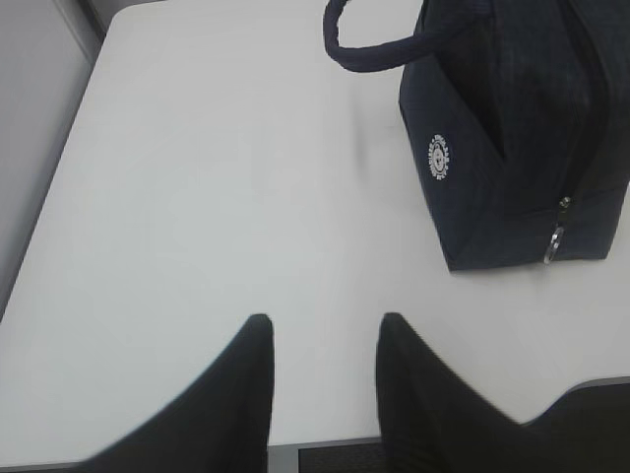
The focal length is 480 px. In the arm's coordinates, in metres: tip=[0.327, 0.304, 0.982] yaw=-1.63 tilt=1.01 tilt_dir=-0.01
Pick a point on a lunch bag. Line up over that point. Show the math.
Lunch bag: pixel (522, 148)
Spot straight below the gripper: below the picture
Gap right in the picture ≈ 0.110 m
Gap up in the picture ≈ 0.161 m
Picture right, in the arm's axes = (cos(yaw), sin(yaw)) = (cos(-1.63), sin(-1.63)) = (-0.059, -0.998)
Picture up, in the arm's axes = (-sin(yaw), cos(yaw)) = (0.998, -0.059)
Move = gap right * picture right + gap up * picture up = 0.110 * (-0.059, -0.998) + 0.161 * (0.998, -0.059) = (0.154, -0.119) m
New position = tip + move = (0.327, 0.304) + (0.154, -0.119) = (0.481, 0.185) m
Distance to move = sqrt(0.154^2 + (-0.119)^2) = 0.195 m
Lined up already (within 0.02 m)? 0.195 >= 0.02, so no
